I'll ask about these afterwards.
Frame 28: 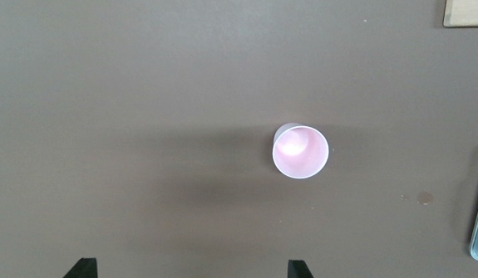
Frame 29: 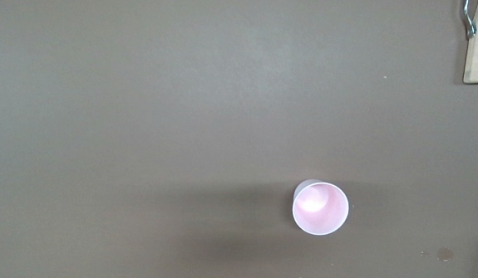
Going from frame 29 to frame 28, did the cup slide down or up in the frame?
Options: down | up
up
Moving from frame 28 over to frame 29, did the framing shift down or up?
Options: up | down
up
